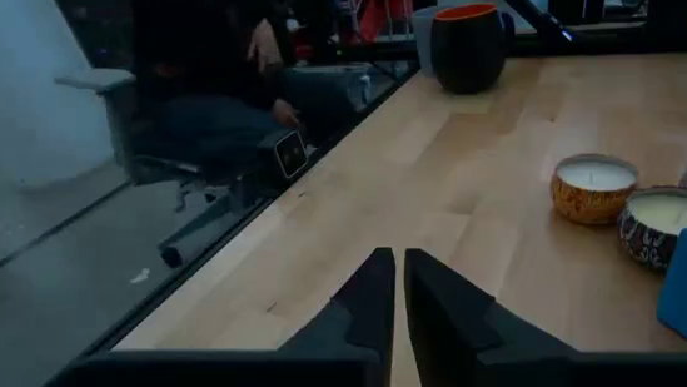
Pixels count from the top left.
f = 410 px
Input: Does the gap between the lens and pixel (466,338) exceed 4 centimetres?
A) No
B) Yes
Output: B
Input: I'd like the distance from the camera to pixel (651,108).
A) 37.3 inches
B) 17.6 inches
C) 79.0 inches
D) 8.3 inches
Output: B
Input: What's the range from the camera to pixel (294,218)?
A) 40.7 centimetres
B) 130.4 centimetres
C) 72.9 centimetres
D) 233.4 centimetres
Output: A
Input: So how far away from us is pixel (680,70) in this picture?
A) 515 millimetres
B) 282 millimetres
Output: A
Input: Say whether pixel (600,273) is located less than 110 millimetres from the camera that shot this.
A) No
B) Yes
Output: A
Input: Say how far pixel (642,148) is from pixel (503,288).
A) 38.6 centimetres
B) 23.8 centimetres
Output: B
